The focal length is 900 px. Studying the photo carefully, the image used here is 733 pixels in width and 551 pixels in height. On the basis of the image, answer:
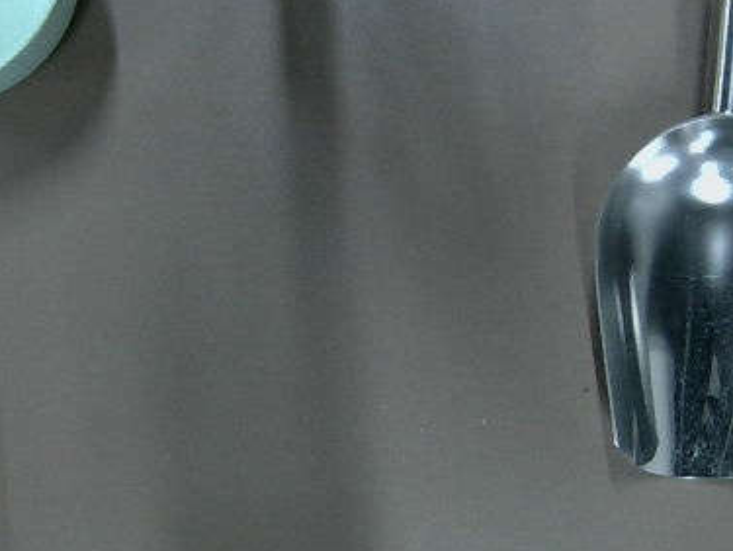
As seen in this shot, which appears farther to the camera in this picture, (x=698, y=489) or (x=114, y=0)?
(x=114, y=0)

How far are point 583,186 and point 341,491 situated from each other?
0.168 meters

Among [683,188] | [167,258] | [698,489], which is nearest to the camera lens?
[683,188]

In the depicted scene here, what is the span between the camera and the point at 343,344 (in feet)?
1.293

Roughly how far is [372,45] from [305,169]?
0.063 metres

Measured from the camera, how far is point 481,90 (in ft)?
1.315

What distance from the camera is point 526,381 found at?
1.265ft

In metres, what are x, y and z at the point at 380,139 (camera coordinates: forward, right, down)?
(0.403, 0.006, -0.060)

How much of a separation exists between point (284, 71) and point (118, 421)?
173 millimetres

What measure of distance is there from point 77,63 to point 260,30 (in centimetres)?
8.7

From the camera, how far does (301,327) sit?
15.61 inches

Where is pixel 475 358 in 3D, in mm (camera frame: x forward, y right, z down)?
(388, 47, 36)

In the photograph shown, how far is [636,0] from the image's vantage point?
1.310ft

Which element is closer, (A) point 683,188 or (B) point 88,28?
(A) point 683,188

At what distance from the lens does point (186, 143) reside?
410 mm

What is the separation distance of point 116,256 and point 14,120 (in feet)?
0.266

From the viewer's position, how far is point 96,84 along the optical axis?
417mm

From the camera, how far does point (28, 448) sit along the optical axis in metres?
0.401

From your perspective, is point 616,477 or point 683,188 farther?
point 616,477

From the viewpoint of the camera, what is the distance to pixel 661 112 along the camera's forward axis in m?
0.394

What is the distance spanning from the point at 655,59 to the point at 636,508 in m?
0.193

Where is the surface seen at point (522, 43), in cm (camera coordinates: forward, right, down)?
(40.1, 6.9, -10.2)

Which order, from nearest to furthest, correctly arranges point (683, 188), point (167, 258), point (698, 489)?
1. point (683, 188)
2. point (698, 489)
3. point (167, 258)
